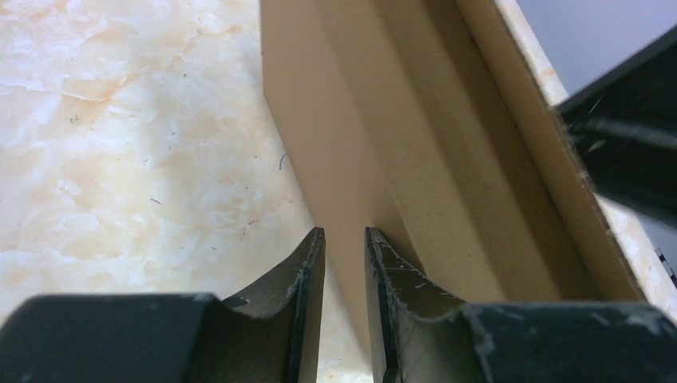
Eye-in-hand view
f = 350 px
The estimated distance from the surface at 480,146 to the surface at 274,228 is 18.6cm.
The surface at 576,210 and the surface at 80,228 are 28.7cm apart.
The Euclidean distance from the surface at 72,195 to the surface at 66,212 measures 1.3cm.
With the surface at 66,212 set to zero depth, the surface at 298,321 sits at -14.3cm.
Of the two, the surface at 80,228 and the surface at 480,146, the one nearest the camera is the surface at 480,146.
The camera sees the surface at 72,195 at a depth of 23.7cm.
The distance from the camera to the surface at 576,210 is 12.8cm.
